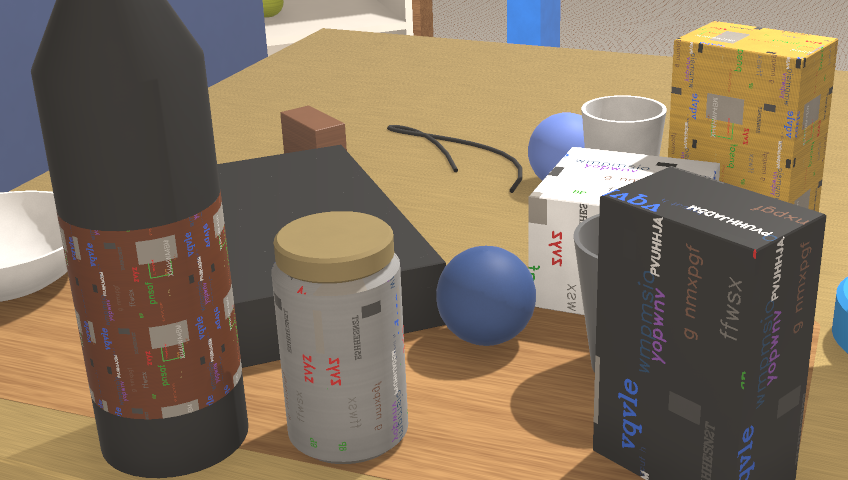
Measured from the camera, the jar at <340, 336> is 24.8 inches away.
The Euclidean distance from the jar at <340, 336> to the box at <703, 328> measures 7.5 inches.
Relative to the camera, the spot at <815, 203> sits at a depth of 34.2 inches.
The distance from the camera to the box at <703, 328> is 22.9 inches.
